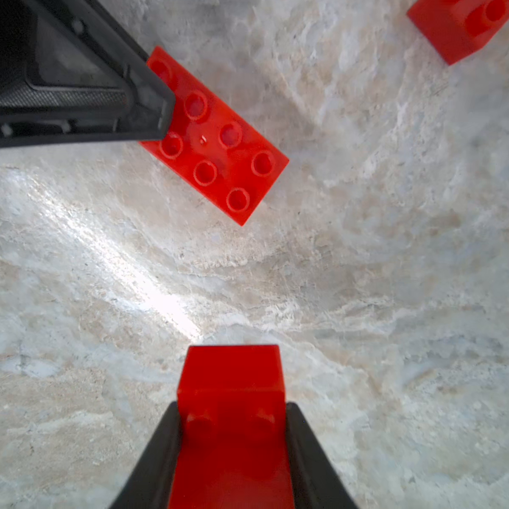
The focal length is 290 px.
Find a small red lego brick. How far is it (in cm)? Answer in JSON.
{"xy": [233, 458], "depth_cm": 7.9}
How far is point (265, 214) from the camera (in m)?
0.156
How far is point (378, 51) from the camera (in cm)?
13.6
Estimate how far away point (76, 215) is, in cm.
15.9
